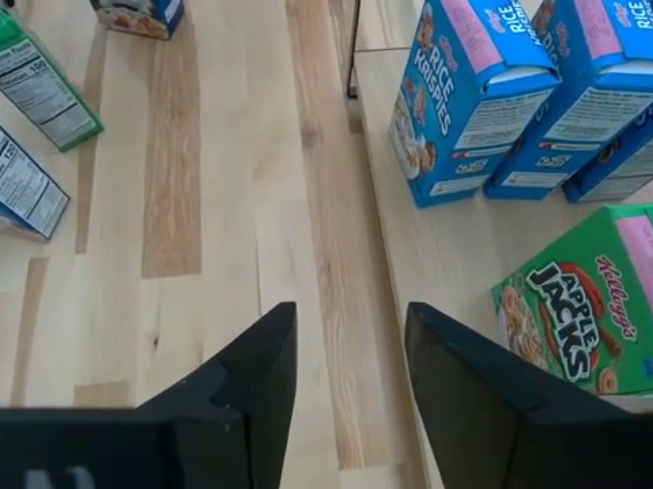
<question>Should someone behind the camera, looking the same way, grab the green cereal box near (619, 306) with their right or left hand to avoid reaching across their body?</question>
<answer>right</answer>
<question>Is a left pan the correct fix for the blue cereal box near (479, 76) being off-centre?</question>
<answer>no</answer>
